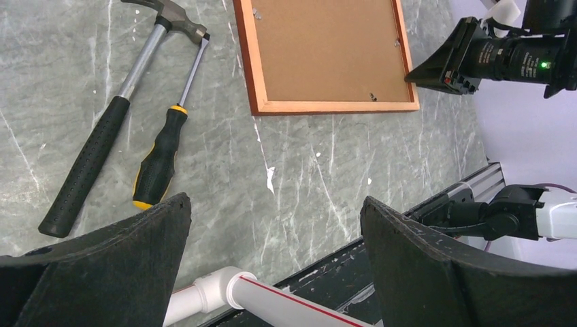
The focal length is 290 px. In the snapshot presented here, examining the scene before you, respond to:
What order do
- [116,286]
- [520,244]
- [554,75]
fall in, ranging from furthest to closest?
[520,244]
[554,75]
[116,286]

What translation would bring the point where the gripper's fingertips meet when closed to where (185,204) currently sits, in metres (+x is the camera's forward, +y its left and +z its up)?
(-0.010, 0.043, -0.001)

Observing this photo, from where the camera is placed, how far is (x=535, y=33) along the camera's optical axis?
35.4 cm

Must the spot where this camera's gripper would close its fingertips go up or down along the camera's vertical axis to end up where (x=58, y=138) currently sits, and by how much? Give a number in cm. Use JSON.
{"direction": "up", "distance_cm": 4.0}

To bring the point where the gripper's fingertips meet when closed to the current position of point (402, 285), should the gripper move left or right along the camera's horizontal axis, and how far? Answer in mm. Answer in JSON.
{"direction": "right", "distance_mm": 44}

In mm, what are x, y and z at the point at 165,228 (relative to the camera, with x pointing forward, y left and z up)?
(116, 49, -25)

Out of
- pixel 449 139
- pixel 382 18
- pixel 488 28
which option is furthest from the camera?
pixel 449 139

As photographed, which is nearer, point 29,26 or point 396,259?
point 396,259

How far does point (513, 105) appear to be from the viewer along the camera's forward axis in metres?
0.68

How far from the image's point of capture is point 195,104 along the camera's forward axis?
31.7 centimetres

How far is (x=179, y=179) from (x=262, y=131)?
0.12 meters

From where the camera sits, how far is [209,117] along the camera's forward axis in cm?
32.4

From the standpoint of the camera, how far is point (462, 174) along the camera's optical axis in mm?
624

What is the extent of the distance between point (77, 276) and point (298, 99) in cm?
34.3

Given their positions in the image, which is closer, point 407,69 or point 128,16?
point 128,16

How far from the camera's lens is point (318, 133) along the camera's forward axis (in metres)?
0.41

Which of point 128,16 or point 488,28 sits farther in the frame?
point 488,28

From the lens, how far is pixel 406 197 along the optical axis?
0.51 meters

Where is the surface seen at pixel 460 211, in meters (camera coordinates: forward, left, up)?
(0.527, -0.312, -0.083)

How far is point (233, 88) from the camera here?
13.53 inches

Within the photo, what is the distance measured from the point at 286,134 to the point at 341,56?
6.45 inches

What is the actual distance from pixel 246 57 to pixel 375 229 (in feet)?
0.93

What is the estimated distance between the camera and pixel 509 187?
48.0cm

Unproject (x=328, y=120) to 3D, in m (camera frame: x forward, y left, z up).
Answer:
(0.422, -0.058, 0.065)

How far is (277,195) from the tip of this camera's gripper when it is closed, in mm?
213

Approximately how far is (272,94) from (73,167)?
22.0 centimetres
